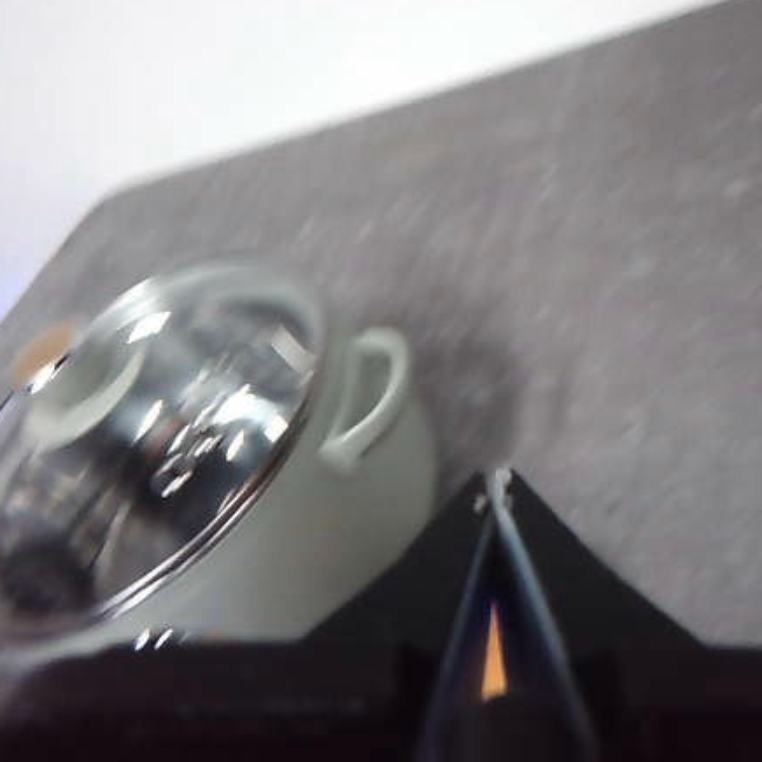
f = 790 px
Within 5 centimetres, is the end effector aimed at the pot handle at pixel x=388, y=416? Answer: No.
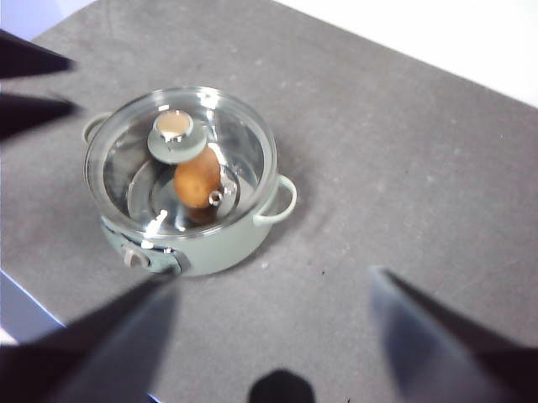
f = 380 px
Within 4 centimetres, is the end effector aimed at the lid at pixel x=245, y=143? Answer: No.
